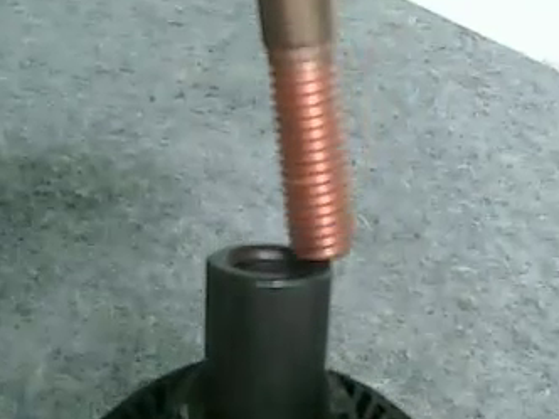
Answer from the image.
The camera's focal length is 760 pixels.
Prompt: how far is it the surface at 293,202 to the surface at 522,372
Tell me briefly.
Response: They're about 187 mm apart.

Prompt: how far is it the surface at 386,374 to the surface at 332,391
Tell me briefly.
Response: They're about 146 mm apart.

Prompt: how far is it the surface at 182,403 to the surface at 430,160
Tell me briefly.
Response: They're about 275 mm apart.

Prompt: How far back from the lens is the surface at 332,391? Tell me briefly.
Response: Close to 118 mm.

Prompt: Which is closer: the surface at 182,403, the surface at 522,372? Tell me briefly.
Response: Going with the surface at 182,403.

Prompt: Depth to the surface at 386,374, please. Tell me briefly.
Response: It's 258 mm away.

